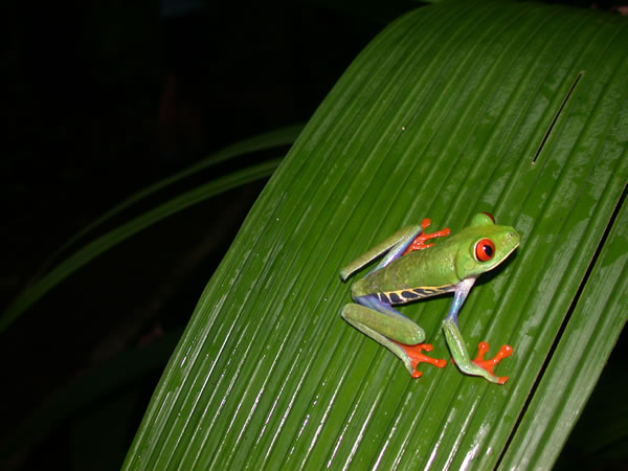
viewer distance to the tree frog = 19.5 centimetres
